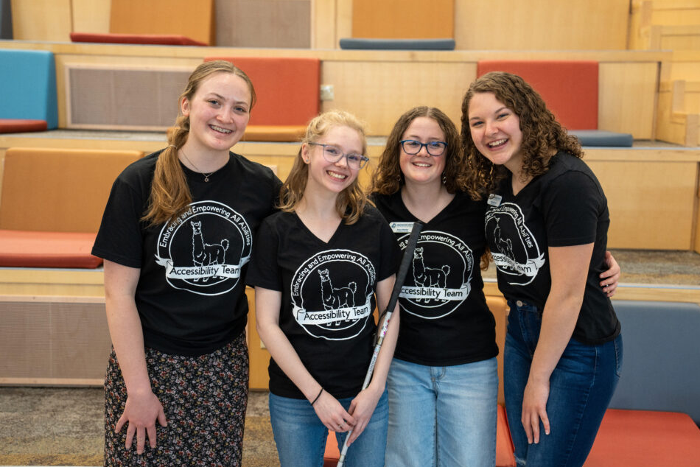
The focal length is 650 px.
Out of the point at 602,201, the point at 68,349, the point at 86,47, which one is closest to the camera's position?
the point at 602,201

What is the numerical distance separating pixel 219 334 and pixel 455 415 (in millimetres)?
578

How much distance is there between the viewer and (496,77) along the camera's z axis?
145 cm

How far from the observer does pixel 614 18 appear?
12.8 feet

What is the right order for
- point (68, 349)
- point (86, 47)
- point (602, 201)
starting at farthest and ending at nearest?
point (86, 47)
point (68, 349)
point (602, 201)

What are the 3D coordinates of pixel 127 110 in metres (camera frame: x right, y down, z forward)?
(-1.16, -0.65, 3.38)

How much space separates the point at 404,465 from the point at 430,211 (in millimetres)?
615

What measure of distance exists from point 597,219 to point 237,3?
334 cm

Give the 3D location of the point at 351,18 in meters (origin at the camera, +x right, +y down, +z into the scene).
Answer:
(0.01, -1.40, 4.20)

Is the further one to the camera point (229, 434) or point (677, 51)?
point (677, 51)

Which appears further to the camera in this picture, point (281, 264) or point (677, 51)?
point (677, 51)

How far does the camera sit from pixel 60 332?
244cm

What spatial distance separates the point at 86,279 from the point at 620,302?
6.27 feet

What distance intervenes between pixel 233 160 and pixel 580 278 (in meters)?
0.80

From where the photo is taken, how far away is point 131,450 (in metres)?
1.42

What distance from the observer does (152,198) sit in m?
1.36

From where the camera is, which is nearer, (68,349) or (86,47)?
(68,349)

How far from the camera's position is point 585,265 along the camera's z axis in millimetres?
1359

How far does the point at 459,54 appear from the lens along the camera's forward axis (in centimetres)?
324

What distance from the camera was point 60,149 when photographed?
2.75 m

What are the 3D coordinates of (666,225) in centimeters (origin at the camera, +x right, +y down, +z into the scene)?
(136, -3, 279)

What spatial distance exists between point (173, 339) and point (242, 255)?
9.3 inches

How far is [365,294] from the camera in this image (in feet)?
4.73
